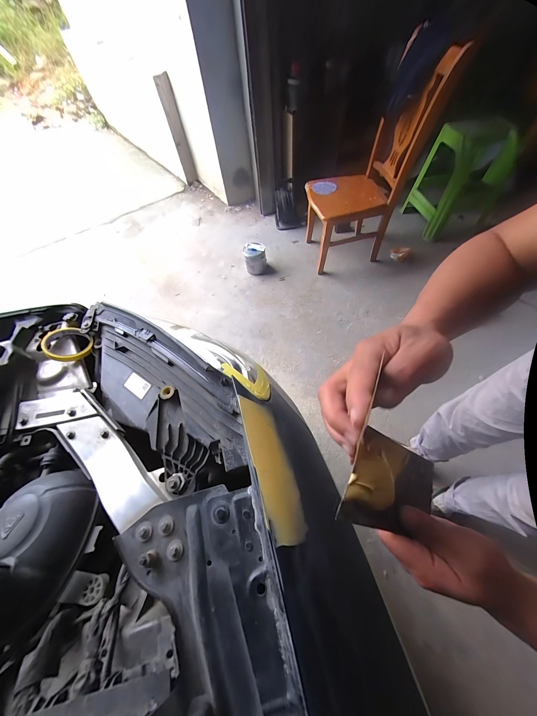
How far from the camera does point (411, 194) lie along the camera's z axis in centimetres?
186.8

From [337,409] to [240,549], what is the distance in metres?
0.23

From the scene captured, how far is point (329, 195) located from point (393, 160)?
1.229 feet

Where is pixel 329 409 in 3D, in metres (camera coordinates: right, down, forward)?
(0.047, 0.040, 0.184)

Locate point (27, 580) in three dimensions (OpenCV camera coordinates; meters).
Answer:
(-0.308, 0.284, 0.308)

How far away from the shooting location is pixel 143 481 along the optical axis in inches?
13.52

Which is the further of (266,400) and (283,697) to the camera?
(266,400)

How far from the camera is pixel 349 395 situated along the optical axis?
15.8 centimetres

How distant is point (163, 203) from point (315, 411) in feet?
7.46

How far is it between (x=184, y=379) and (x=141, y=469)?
0.490 feet

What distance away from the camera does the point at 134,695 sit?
0.679ft

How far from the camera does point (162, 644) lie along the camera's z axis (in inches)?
9.88

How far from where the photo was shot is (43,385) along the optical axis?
0.50m

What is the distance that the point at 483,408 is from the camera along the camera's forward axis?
2.054 ft

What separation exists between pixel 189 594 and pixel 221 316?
1.39 m

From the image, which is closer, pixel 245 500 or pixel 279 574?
pixel 279 574

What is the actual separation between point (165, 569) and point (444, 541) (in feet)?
0.98

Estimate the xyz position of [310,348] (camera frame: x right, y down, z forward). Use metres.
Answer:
(0.242, -0.054, 1.400)

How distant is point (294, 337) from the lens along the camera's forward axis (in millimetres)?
1439

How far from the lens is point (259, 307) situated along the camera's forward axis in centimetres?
155.0

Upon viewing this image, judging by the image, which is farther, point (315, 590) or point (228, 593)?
point (228, 593)

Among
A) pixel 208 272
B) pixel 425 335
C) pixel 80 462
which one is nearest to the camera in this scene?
pixel 425 335

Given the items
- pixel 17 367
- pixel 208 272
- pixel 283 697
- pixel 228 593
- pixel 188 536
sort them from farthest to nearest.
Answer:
pixel 208 272 → pixel 17 367 → pixel 188 536 → pixel 228 593 → pixel 283 697
